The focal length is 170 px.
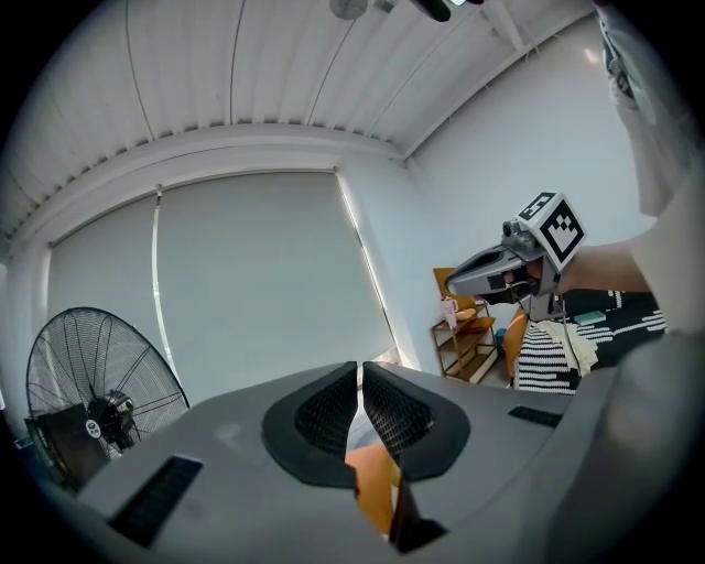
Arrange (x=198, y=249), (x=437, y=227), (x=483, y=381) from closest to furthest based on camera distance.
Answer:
1. (x=198, y=249)
2. (x=483, y=381)
3. (x=437, y=227)

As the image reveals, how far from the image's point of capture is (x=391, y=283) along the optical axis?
4.564 feet

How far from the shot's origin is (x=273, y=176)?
1314 millimetres

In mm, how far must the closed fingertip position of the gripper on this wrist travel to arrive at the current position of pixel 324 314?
1201

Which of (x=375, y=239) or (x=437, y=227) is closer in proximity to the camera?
(x=375, y=239)

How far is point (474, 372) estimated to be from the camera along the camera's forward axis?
1.18 meters

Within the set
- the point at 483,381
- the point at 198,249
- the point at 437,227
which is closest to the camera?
the point at 198,249

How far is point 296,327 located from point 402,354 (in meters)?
0.99

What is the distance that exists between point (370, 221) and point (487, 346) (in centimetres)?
176.0

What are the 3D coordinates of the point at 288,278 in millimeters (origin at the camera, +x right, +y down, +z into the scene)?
(-493, -15, 1205)

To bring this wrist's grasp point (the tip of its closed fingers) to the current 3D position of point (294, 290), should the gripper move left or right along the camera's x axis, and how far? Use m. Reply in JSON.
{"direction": "left", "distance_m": 0.451}

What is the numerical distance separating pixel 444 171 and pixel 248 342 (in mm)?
2628

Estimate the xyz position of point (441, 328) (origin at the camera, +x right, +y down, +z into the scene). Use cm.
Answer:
(78.7, 44.0, 137.3)

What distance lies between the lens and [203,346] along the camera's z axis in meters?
0.84

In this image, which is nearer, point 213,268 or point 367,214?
point 213,268

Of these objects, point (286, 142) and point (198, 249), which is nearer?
point (198, 249)

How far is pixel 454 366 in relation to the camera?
1.42 meters

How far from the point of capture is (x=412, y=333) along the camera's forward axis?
136.0 centimetres

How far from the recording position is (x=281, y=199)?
51.37 inches

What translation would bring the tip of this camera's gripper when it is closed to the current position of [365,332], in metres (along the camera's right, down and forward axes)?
(0.090, 0.392, 1.276)

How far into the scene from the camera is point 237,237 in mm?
1093

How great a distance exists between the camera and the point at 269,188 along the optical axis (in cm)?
127.4

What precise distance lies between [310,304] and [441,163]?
2.20m

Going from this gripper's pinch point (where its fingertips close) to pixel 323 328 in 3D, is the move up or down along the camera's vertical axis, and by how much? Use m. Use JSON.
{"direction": "down", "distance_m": 0.321}

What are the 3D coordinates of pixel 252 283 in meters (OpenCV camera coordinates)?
(-0.719, 0.026, 1.086)

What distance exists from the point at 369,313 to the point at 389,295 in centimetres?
23.3

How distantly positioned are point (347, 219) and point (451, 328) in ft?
4.44
